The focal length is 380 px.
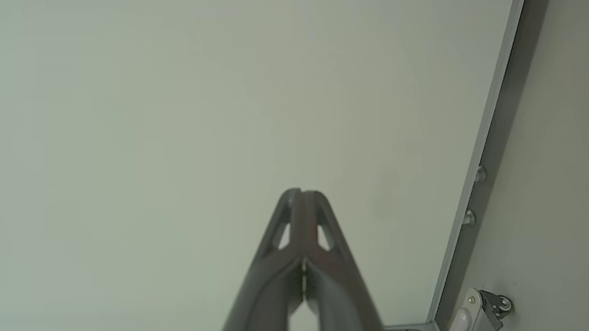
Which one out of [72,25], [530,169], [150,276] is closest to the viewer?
[72,25]

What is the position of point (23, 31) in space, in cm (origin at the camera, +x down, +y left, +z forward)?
(-20.4, 41.0, 56.0)

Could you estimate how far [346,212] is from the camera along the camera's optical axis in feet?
2.55

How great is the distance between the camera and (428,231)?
2.688 feet

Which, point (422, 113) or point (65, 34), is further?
point (422, 113)

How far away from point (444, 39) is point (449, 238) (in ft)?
1.41

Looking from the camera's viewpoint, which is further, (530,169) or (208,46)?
(530,169)

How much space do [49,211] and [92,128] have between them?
0.652 feet

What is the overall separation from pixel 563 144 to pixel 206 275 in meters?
0.71

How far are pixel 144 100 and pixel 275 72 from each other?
0.735ft

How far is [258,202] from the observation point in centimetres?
74.7

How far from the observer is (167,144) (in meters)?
0.67

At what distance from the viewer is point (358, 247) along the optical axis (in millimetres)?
821

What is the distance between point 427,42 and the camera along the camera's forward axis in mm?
633

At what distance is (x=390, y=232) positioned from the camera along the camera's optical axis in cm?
81.3

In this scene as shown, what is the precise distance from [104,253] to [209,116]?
36.9cm

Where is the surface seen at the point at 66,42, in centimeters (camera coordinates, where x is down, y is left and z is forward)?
(-19.1, 35.1, 57.5)

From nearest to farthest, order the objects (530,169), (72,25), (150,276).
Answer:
1. (72,25)
2. (530,169)
3. (150,276)

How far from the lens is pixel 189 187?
713 mm

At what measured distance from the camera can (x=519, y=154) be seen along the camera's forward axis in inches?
28.32

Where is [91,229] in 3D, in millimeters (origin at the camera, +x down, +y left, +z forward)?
(125, 395, 728)

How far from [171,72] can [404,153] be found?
0.44m
